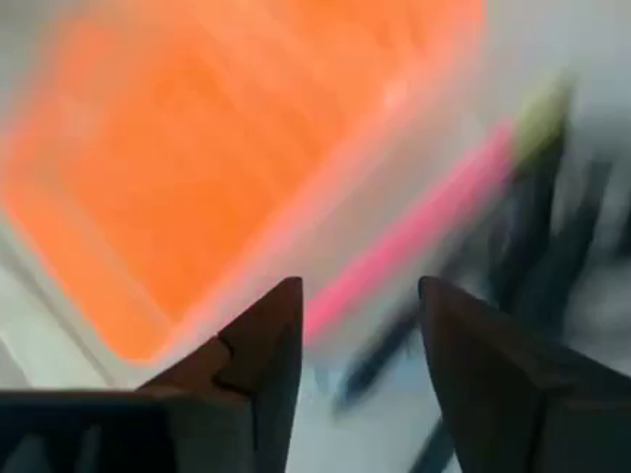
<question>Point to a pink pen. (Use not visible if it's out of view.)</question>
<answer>(406, 241)</answer>
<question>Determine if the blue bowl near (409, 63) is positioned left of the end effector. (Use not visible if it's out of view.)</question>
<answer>not visible</answer>
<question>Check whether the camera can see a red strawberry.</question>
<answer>no</answer>
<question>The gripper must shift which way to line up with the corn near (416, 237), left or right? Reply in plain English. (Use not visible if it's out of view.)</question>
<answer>not visible</answer>
